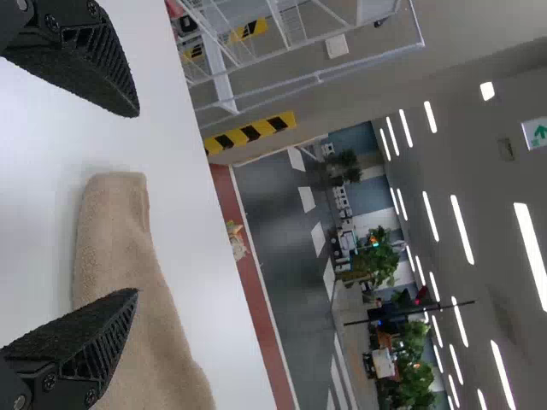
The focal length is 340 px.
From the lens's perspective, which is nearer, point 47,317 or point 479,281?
point 47,317

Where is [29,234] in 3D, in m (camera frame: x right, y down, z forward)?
(-0.177, 0.024, 0.241)

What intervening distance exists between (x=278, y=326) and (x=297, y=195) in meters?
3.404

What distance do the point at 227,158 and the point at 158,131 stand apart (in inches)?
90.86

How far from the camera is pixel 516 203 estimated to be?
359.0 cm

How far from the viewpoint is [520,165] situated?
3383 mm

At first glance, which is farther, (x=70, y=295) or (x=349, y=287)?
(x=349, y=287)

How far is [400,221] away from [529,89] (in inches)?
376.67

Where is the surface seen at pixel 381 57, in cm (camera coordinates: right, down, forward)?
(56.5, -75.1, 173.6)

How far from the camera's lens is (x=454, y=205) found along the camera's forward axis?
583.3 cm

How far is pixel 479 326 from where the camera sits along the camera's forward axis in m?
6.576

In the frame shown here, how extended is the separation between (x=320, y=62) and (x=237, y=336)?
6.268ft

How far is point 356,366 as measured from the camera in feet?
23.809

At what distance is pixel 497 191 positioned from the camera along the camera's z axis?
4.107 m

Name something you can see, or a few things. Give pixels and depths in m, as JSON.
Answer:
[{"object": "towel", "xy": [128, 248], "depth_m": 0.316}]

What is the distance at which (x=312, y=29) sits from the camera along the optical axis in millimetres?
2061

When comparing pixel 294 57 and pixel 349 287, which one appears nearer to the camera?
pixel 294 57

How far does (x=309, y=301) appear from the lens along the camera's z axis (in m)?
4.944
